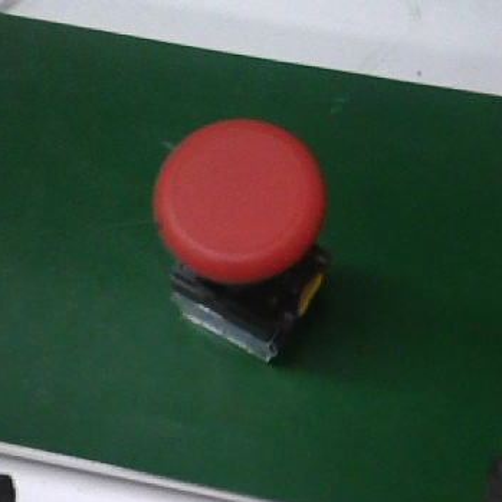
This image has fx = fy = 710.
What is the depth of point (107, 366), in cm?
22.0
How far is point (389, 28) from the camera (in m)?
0.339
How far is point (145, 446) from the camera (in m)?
0.212
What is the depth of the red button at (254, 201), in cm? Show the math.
Actual span ~ 3.8 cm
Endpoints: (154, 201), (324, 201)
Span in pixels = 324 - 154 = 170 px
Depth = focal length * actual span / span in pixels = 710 * 3.8 / 170 = 15.9 cm
